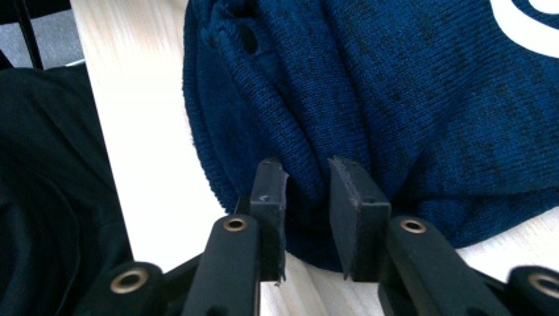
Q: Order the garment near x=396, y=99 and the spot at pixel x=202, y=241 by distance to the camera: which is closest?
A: garment near x=396, y=99
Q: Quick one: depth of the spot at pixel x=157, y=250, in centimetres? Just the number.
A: 12.7
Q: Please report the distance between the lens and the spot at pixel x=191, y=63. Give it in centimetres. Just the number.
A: 13.5
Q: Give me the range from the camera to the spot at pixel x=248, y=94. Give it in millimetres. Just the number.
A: 92
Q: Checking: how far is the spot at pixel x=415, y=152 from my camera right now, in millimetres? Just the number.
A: 102
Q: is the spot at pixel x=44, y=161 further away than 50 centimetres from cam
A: No.
